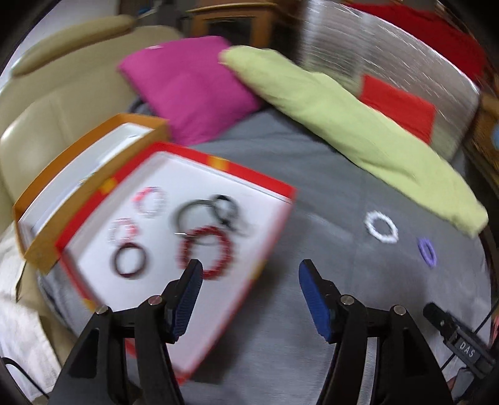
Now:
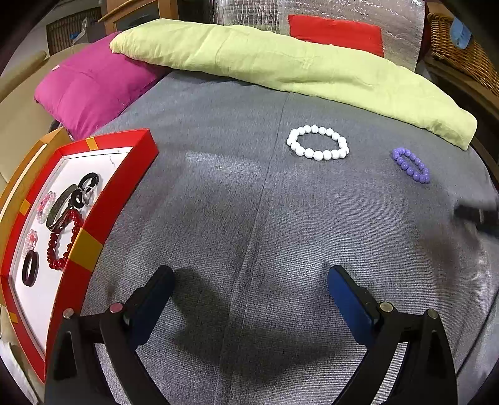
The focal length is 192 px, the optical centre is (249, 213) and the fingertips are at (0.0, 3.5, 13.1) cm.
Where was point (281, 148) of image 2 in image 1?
[362, 226]
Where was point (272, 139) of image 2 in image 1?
[356, 217]
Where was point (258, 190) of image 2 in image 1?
[351, 253]
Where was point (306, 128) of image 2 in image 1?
[375, 214]
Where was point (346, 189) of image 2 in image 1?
[392, 263]
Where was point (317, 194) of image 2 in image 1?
[379, 264]
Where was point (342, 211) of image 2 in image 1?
[389, 277]
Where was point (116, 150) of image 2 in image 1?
[250, 184]
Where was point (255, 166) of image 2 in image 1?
[349, 236]
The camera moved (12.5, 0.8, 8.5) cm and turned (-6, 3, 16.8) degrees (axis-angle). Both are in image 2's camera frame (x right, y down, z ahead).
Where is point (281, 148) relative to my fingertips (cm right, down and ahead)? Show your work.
In image 1: (362, 226)
Lens distortion: too large to triangulate
Depth by eye ~ 18.2 cm
Right of the camera ~ 3.2 cm
Down from the camera ~ -6.5 cm
From the fingertips = (right, down, depth) - fingertips = (3.2, -6.5, 18.2) - (0.0, 3.5, 13.1) = (3.2, -10.0, 5.1) cm
Would closing now pinch that exact spot? no
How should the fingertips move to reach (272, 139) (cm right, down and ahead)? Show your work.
In image 1: (356, 217)
Lens distortion: too large to triangulate
Depth by eye ~ 19.2 cm
Right of the camera ~ 2.4 cm
Down from the camera ~ -7.9 cm
From the fingertips = (right, down, depth) - fingertips = (2.4, -7.9, 19.2) - (0.0, 3.5, 13.1) = (2.4, -11.4, 6.1) cm
Would closing now pinch that exact spot? no
